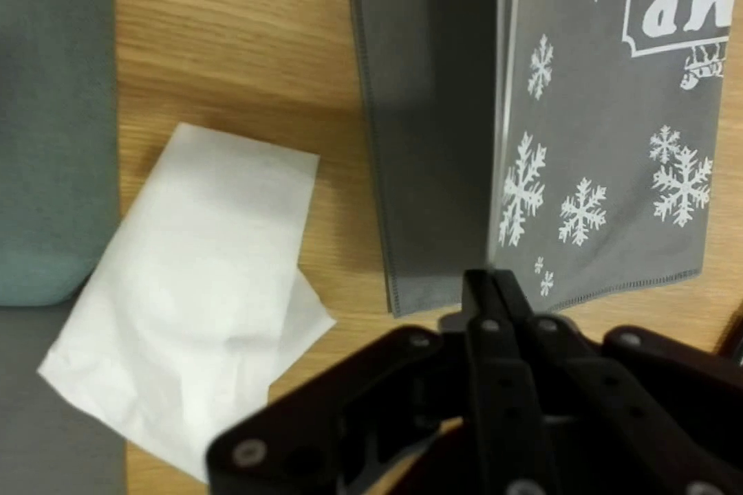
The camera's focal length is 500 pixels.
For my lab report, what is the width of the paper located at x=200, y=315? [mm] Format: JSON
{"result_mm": 105}

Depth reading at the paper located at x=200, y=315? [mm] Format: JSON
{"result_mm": 246}

